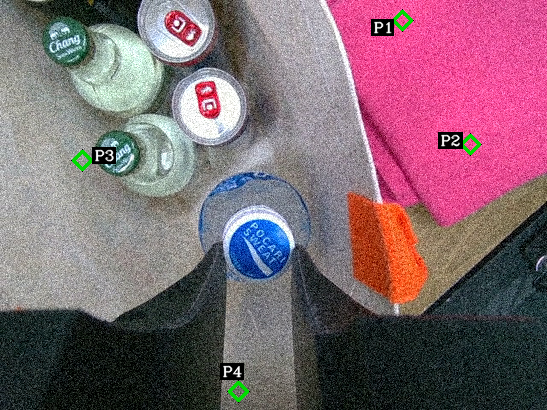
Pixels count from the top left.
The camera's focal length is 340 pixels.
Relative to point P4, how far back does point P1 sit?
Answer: 16.6 centimetres
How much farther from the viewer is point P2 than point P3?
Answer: 7.9 centimetres
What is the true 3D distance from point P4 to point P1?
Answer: 34.0 centimetres
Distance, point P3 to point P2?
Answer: 34.9 centimetres
